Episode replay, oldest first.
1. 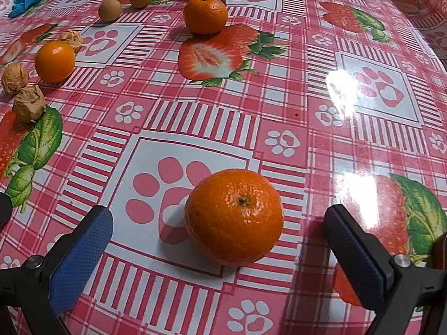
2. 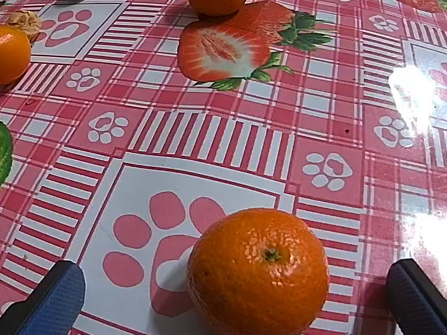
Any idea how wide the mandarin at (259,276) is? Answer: Roughly 36 mm.
